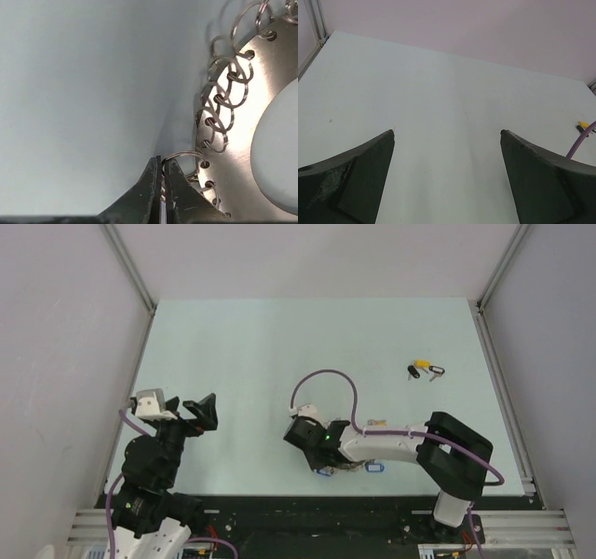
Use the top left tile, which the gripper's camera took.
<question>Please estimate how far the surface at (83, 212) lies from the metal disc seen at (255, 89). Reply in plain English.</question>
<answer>The vector from the surface at (83, 212) to the metal disc seen at (255, 89) has a length of 112 mm.</answer>
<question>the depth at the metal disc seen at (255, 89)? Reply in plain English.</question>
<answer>In this image, the depth of the metal disc seen at (255, 89) is roughly 138 mm.</answer>
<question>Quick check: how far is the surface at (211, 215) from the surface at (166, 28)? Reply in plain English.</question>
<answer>The estimated distance from the surface at (166, 28) to the surface at (211, 215) is 85 mm.</answer>
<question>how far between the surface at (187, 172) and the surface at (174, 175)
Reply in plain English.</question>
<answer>The distance of the surface at (187, 172) from the surface at (174, 175) is about 40 mm.</answer>
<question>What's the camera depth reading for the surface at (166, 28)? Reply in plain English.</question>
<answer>The distance from the camera to the surface at (166, 28) is 134 mm.</answer>
